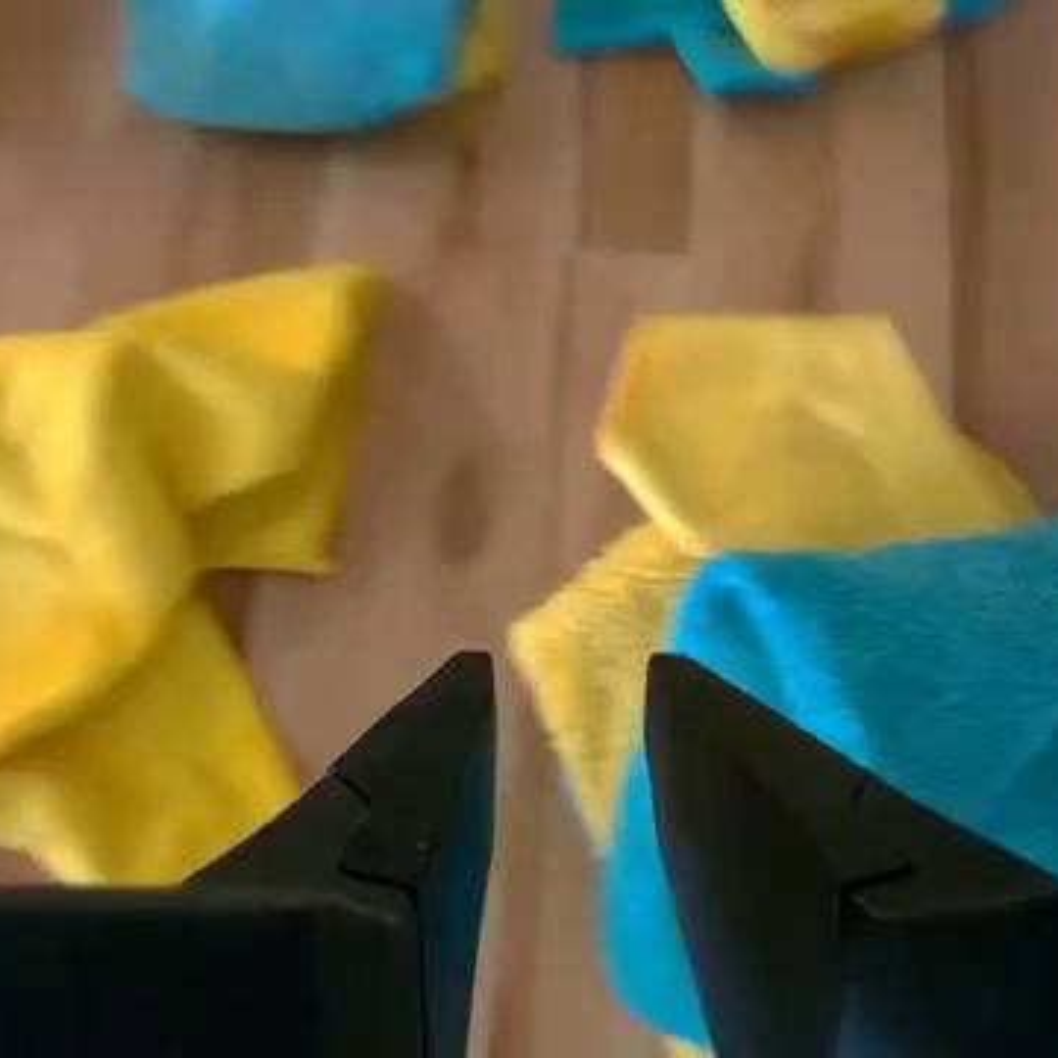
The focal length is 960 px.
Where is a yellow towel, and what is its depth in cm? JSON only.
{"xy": [777, 439], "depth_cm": 26.2}
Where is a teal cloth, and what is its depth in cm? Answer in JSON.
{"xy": [236, 63], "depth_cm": 33.4}
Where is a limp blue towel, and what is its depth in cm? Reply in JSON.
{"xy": [1021, 665], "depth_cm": 20.1}
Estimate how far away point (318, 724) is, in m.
0.30
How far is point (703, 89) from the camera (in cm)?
34.9
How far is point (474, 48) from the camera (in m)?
0.34
